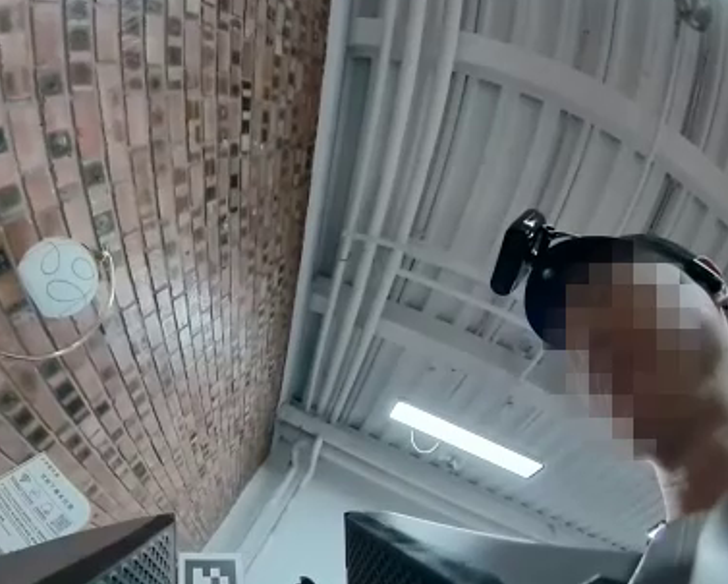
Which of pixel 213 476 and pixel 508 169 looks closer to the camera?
pixel 213 476

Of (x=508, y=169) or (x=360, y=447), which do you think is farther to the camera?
(x=360, y=447)

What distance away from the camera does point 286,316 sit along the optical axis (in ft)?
5.973

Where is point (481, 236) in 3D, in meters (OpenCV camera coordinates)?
(0.783, -0.375, 2.044)

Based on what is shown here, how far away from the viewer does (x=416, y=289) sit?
231.1 centimetres

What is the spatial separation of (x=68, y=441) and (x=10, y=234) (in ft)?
1.805

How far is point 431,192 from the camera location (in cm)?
200.4

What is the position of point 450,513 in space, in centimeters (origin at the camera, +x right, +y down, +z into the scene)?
(109.8, 225.4, 265.6)

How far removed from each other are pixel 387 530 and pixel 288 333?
2.006m

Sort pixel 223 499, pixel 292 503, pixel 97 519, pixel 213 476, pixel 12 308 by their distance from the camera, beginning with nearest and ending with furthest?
pixel 12 308 → pixel 97 519 → pixel 213 476 → pixel 223 499 → pixel 292 503

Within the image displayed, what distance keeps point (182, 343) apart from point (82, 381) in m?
0.398

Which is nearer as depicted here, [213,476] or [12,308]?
[12,308]

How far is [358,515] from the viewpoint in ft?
0.268

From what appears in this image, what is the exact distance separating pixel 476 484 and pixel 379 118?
345.1 centimetres

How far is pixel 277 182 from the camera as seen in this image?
1.190 m

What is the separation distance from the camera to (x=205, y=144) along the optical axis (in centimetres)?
72.0

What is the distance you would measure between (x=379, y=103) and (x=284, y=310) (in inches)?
48.71

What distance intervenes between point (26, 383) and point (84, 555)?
681mm

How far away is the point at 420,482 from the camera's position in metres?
2.648

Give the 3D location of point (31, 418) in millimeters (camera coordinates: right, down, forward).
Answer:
(-703, 238, 318)

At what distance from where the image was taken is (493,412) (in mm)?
2535

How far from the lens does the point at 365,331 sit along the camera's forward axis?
203.0cm

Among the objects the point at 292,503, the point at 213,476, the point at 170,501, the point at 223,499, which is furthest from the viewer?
the point at 292,503
